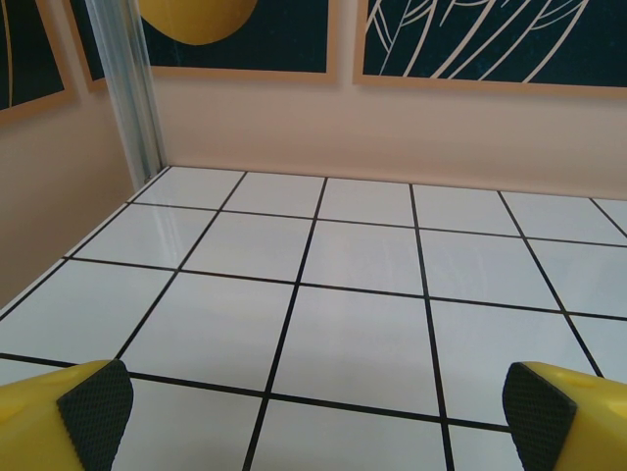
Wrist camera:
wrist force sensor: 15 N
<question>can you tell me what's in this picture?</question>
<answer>it's a white tiled surface with dark grout lines, with a pale wall and framed dark pictures behind it, a shiny post in the corner, and yellow and black gripper fingers at the lower edges.</answer>
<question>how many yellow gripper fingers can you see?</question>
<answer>there are two yellow gripper fingers, one on each side.</answer>
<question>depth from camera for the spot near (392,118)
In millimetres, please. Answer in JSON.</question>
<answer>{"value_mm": 452}</answer>
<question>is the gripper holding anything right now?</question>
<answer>no, there's nothing between its fingers.</answer>
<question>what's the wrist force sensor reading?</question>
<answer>15 N</answer>
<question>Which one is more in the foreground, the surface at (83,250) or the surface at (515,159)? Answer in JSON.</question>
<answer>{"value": "surface at (83,250)"}</answer>
